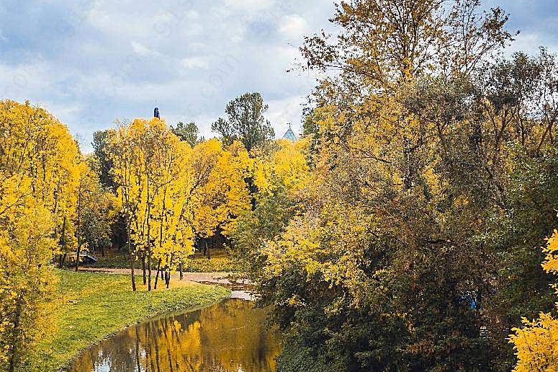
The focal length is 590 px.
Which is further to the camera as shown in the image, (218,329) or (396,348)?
(218,329)

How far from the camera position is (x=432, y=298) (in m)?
16.5

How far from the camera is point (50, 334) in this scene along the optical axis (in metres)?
29.0

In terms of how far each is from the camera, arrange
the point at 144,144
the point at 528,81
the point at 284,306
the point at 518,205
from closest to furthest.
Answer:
1. the point at 518,205
2. the point at 528,81
3. the point at 284,306
4. the point at 144,144

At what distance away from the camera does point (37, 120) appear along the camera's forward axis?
44348 millimetres

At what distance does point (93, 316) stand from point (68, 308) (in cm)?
245

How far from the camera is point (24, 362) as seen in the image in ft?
89.6

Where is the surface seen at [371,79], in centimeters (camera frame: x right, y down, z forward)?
(299, -348, 2047)

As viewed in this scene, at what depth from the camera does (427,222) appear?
16.4 metres

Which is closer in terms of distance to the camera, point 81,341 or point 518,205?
point 518,205

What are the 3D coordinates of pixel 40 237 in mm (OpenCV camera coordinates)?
(-10739, 2296, 25753)

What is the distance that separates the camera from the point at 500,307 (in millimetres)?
14977

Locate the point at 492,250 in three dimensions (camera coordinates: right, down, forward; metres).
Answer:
(5.32, 1.65, 15.53)

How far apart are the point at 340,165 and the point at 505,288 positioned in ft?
22.0

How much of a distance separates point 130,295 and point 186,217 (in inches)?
453

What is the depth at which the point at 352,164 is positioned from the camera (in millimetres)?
18974

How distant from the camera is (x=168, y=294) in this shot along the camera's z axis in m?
51.0

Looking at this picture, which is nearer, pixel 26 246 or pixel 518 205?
pixel 518 205

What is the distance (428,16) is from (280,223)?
55.0ft

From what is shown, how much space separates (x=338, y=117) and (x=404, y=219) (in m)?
5.29

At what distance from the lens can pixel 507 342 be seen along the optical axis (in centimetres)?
1467

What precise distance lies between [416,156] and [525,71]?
3.66 m

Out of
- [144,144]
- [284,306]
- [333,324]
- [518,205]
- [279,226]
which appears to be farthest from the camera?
[144,144]
